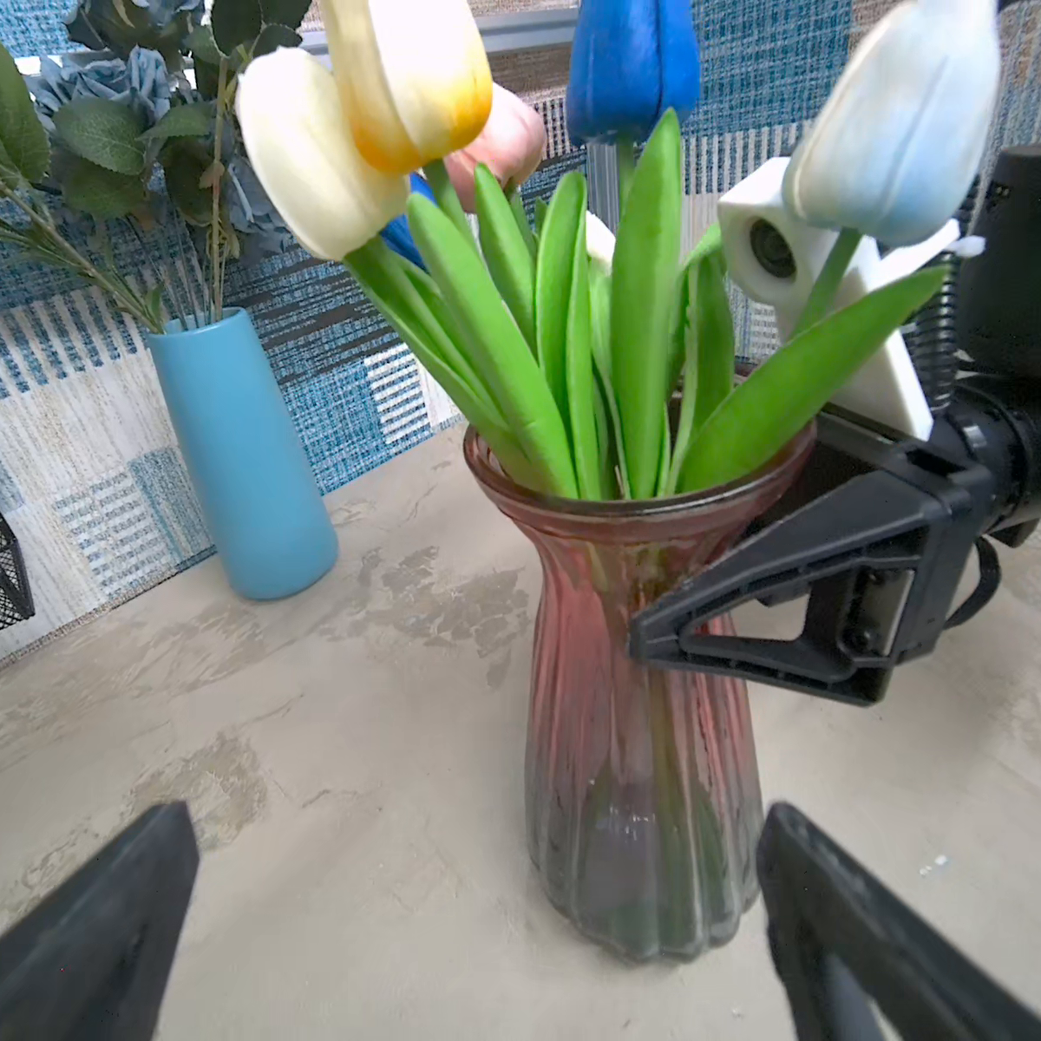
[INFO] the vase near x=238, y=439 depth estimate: 43.9 centimetres
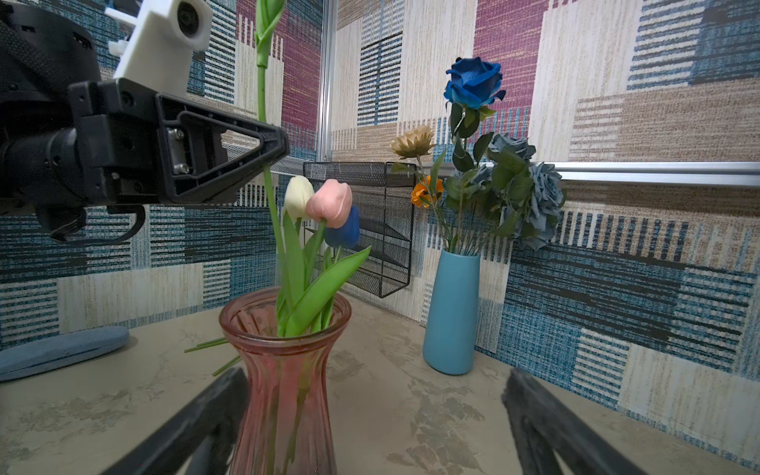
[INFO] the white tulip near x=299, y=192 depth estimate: 24.7 centimetres
